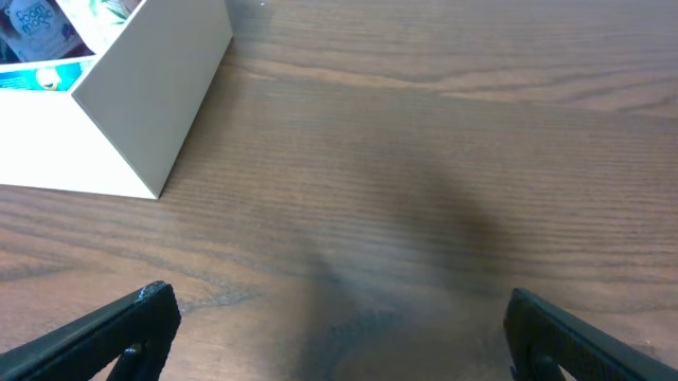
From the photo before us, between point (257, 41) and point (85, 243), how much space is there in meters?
0.223

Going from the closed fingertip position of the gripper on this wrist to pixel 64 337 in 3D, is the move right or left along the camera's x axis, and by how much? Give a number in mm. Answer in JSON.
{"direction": "left", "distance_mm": 53}

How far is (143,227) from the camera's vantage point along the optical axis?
21.8 cm

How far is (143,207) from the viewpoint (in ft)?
0.740

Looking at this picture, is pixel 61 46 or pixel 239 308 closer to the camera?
pixel 239 308

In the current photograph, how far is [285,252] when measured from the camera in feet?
0.687

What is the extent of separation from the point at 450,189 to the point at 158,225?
194mm

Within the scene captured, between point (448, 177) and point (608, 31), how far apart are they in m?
0.261

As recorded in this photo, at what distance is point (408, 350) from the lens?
180 mm

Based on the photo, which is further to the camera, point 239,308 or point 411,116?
point 411,116

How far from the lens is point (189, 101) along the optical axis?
0.258 metres

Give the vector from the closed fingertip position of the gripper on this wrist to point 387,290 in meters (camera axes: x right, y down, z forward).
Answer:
(0.030, 0.023, 0.102)

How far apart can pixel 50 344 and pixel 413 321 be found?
0.163 meters

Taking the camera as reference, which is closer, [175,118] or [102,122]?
[102,122]

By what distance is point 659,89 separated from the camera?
0.955 feet

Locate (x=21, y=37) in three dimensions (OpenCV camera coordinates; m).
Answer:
(-0.231, -0.112, 0.251)

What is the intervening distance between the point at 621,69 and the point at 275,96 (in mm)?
308

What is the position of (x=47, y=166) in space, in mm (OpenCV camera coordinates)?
(-175, -14, 207)

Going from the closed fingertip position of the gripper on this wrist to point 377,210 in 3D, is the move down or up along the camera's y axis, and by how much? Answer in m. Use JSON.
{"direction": "up", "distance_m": 0.021}

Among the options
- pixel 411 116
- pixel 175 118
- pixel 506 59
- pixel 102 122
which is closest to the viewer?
pixel 102 122

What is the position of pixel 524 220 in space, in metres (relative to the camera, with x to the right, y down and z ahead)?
(0.123, 0.021, 0.222)

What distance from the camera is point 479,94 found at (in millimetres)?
287

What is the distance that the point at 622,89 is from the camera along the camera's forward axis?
291 millimetres

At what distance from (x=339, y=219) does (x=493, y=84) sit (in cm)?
18.6

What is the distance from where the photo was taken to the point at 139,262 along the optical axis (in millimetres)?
205

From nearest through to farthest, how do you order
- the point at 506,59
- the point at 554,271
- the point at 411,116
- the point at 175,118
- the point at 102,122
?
1. the point at 102,122
2. the point at 554,271
3. the point at 175,118
4. the point at 411,116
5. the point at 506,59

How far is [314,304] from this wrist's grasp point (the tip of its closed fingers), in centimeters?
10.3
